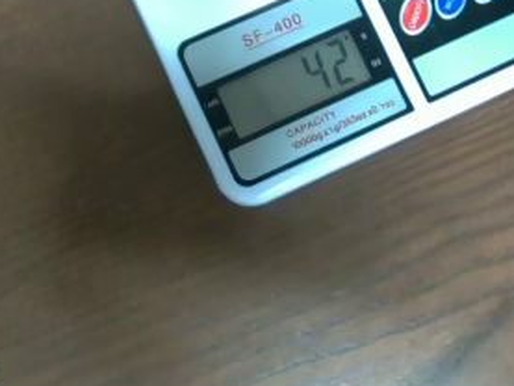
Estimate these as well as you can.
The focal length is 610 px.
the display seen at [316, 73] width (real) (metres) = 0.020
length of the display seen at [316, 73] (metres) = 0.051
